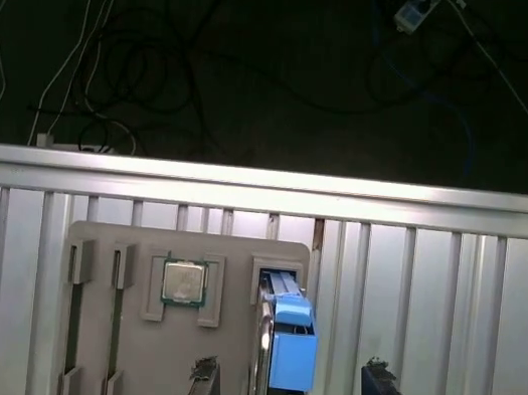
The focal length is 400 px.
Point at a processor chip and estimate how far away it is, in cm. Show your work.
Pixel: (183, 284)
Opposite edges: (182, 304), (186, 262)
Size in the image = √((186 − 182)² + (304 − 262)²) = 42 px
Real size ≈ 3.5 cm
Depth = focal length × real size ÷ size in the image = 400 × 3.5 ÷ 42 = 33.3 cm
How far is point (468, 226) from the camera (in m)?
0.343
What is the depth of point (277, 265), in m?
0.311
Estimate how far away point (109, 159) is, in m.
0.346
